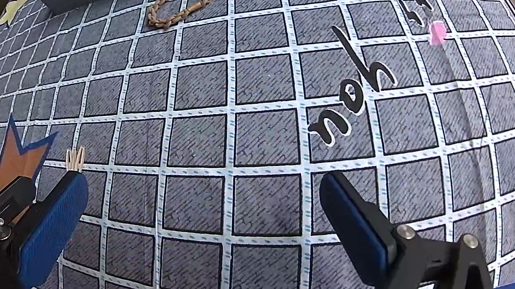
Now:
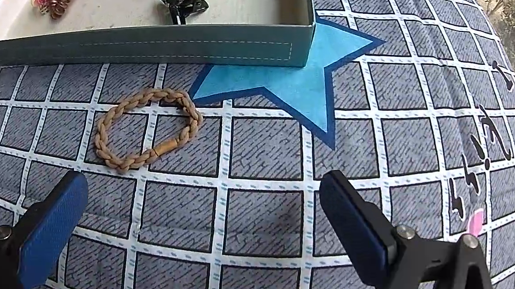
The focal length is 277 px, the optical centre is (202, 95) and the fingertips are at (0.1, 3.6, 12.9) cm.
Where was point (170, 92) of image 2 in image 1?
out of view
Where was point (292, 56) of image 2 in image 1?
out of view
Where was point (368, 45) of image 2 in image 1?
out of view
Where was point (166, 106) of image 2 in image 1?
out of view
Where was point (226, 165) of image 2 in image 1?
[232, 8]
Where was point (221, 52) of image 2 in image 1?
out of view
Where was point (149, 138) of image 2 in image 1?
[183, 7]
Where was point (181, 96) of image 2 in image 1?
out of view
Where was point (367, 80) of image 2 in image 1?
out of view
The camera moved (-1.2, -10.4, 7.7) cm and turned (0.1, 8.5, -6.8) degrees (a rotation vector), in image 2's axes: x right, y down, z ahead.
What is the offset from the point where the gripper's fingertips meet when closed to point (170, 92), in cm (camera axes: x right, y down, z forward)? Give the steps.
In image 1: out of view, so can't triangulate
Depth ≈ 15.8 cm
Right of the camera = (x - centre x) · depth / focal length = (170 - 202) · 15.8 / 277 = -1.8 cm
Down from the camera = (y - centre y) · depth / focal length = (92 - 95) · 15.8 / 277 = -0.2 cm
From the fingertips = (right, down, depth) - fingertips = (-1.8, -0.2, 15.8) - (0.1, 3.6, 12.9) = (-1.9, -3.8, 2.9) cm
Is that point where the fingertips would close? no
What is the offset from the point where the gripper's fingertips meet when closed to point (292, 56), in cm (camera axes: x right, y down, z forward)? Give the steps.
In image 1: out of view, so can't triangulate
Depth ≈ 15.1 cm
Right of the camera ≈ 5.1 cm
Down from the camera ≈ -2.2 cm
From the fingertips = (right, down, depth) - fingertips = (5.1, -2.2, 15.1) - (0.1, 3.6, 12.9) = (5.0, -5.8, 2.2) cm
Is that point where the fingertips would close? no
